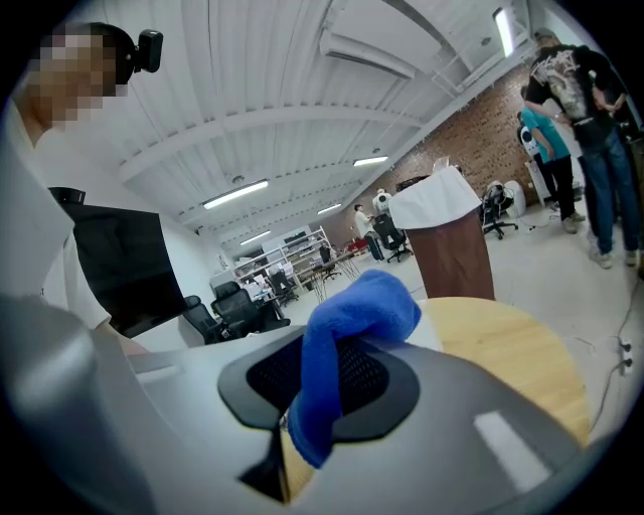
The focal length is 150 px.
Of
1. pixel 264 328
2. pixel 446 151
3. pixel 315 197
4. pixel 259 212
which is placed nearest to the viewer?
pixel 264 328

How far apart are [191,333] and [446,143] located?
5.950 metres

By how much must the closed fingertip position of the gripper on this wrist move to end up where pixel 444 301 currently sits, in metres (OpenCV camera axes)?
(0.333, 0.081, 0.229)

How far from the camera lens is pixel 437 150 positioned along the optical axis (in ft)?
9.077

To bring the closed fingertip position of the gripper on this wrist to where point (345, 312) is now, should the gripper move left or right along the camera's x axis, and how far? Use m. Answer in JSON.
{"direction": "right", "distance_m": 0.019}

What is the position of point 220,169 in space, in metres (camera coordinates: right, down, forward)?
(-1.717, -1.379, 2.068)

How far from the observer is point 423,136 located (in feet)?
9.456

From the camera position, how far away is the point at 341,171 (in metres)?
4.025

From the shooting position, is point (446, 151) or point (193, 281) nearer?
point (193, 281)

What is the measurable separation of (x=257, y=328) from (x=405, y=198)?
1973 millimetres

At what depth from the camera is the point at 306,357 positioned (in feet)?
0.253

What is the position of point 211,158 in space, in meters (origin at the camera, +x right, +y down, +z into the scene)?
(-1.676, -1.404, 1.755)

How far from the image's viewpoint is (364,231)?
12.453 ft

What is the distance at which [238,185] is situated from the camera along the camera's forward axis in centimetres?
273.0

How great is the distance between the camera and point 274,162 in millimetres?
2627

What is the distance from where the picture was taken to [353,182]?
5.075 metres

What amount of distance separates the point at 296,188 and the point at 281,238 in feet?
5.181

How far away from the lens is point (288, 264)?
4.614m

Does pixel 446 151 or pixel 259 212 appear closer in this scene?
pixel 446 151

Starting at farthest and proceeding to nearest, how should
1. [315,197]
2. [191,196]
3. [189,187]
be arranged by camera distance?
[315,197] > [191,196] > [189,187]

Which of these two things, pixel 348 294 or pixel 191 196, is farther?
pixel 191 196

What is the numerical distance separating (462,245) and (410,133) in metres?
4.358

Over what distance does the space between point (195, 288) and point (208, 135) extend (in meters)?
2.352

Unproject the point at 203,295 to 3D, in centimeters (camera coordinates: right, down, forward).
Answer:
(-217.3, 78.9, 227.8)

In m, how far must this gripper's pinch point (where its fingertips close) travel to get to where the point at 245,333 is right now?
1.890

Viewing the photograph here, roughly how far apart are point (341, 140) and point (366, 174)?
2.361m

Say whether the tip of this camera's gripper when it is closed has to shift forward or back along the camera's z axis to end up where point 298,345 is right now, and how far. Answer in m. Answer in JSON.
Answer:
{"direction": "back", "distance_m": 0.026}
